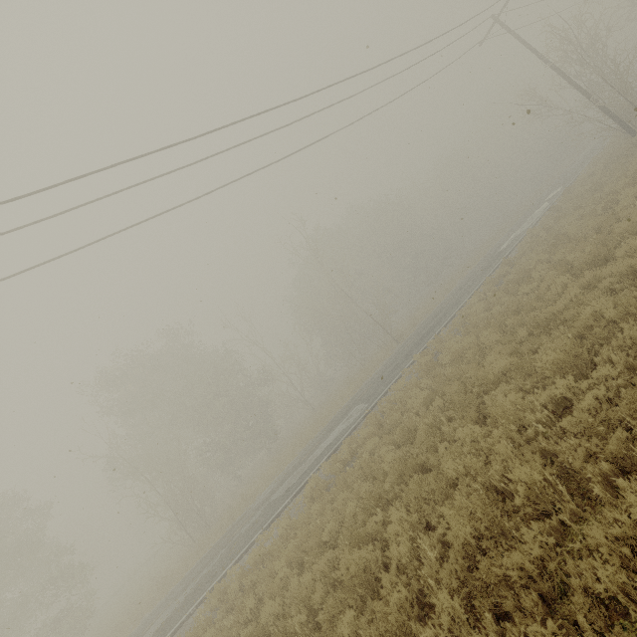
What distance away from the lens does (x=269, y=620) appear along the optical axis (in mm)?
7031

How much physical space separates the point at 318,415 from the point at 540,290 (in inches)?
890

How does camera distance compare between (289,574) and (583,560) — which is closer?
(583,560)

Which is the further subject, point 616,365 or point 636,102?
point 636,102

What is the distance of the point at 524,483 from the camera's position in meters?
4.50

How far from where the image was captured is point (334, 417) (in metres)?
21.9

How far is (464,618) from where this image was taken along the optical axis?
12.4 feet

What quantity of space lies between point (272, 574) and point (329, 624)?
11.8ft

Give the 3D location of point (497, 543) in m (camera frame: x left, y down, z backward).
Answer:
(-2.52, 3.18, -4.49)

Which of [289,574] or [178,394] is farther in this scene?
[178,394]

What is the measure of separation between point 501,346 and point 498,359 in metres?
0.69

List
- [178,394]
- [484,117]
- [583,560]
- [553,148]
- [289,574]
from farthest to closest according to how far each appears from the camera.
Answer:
[484,117] > [553,148] > [178,394] > [289,574] > [583,560]

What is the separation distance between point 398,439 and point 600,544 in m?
6.62

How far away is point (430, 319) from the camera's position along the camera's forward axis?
78.3 ft

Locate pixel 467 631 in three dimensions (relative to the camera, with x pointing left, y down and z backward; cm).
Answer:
(-177, 373, -379)

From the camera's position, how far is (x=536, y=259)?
13.7m

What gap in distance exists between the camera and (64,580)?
21.9 meters

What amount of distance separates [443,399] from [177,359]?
100ft

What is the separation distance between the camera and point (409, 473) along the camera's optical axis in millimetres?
7551

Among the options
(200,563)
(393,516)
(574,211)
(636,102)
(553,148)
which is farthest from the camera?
(553,148)
